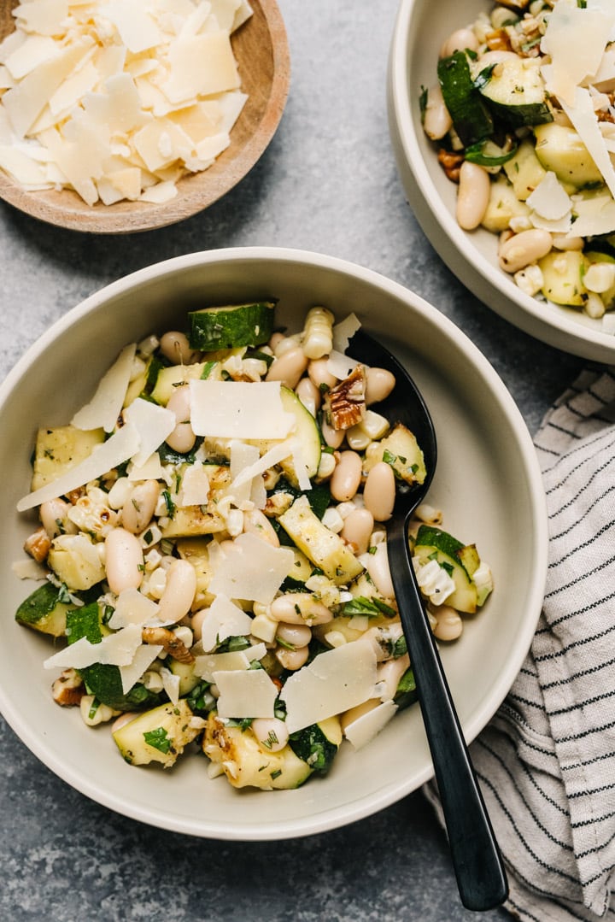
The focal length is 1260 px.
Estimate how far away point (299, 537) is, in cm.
36.2
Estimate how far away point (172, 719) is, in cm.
36.4
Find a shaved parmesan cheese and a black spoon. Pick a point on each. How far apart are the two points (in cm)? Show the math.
Shaved parmesan cheese: pixel (88, 467), depth ≈ 36.5 cm
Black spoon: pixel (426, 656), depth ≈ 35.4 cm
Offset across the image ≈ 11.1 cm
Depth offset = 36.5 − 35.4 = 1.1 cm
Total distance = √(offset across the image² + depth offset²) = √(11.1² + 1.1²) = 11.2 cm
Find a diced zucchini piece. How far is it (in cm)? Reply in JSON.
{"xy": [252, 758], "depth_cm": 36.1}
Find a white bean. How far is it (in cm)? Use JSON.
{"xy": [472, 196], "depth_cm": 38.9}
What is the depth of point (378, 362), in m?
0.38
